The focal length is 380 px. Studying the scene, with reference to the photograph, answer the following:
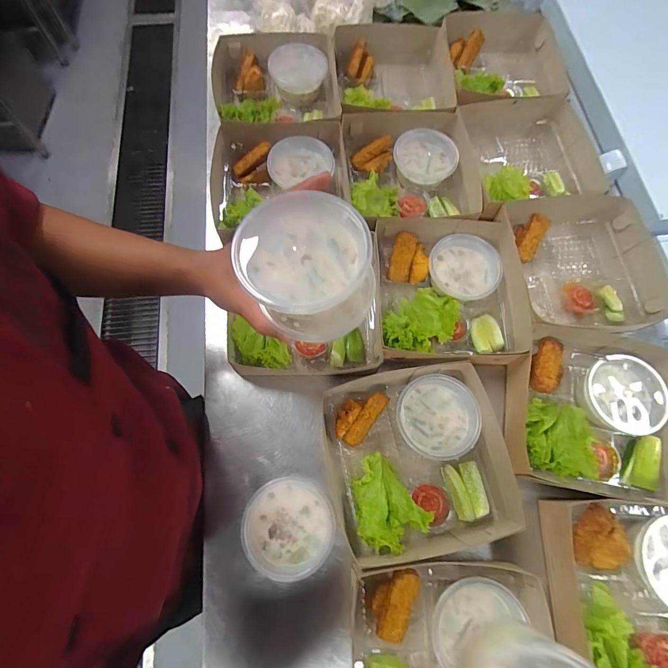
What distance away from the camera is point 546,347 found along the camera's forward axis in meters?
0.528

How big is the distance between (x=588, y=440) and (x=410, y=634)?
0.324 metres

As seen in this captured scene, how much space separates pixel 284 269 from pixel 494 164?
21.40 inches

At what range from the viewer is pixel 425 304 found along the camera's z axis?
1.807 ft

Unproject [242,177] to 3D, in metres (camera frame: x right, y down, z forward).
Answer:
(-0.153, -0.262, 0.636)

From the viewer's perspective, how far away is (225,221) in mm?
566

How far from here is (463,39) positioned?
2.449 feet

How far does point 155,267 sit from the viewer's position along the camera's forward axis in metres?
0.372

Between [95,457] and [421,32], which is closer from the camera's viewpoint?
[95,457]

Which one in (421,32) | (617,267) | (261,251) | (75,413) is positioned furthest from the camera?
(421,32)

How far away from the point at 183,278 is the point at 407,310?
313 millimetres

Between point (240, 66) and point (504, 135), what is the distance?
52.1 centimetres

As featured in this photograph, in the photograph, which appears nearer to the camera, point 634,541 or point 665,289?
point 634,541

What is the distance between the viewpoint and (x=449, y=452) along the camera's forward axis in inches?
18.82

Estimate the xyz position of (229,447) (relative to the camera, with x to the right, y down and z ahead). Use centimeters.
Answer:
(-14.0, 15.3, 50.9)

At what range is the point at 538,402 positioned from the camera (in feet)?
1.743

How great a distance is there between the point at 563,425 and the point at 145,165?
2.027m

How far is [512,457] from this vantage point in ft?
1.609

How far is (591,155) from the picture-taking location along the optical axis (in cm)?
70.1

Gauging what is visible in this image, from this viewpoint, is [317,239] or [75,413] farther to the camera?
[317,239]

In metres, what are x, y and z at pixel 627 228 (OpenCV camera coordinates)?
(0.463, -0.166, 0.598)

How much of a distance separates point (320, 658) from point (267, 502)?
0.185m

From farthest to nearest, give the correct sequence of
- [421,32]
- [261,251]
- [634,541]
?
[421,32] → [634,541] → [261,251]
